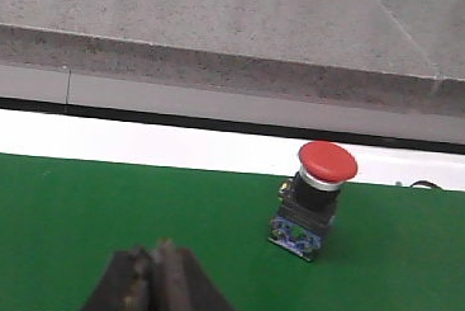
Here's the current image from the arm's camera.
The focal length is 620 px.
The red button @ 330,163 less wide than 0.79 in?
no
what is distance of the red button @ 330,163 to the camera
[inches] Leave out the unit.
16.0
